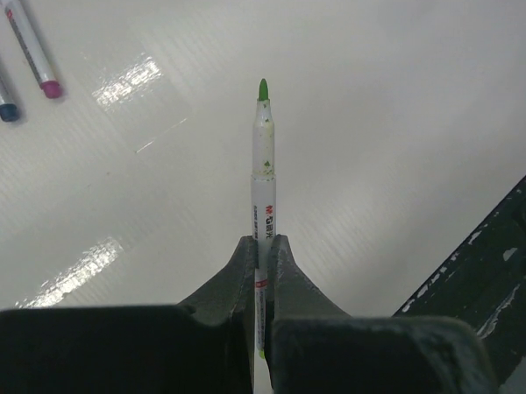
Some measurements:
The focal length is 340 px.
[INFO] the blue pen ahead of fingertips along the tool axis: 8.7 centimeters
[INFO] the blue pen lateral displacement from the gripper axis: left: 15.4 centimeters
